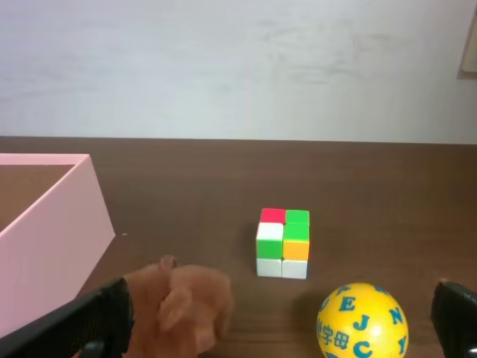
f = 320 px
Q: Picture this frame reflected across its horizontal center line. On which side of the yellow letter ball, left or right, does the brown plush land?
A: Left.
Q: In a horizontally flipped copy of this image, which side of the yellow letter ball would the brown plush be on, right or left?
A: Right.
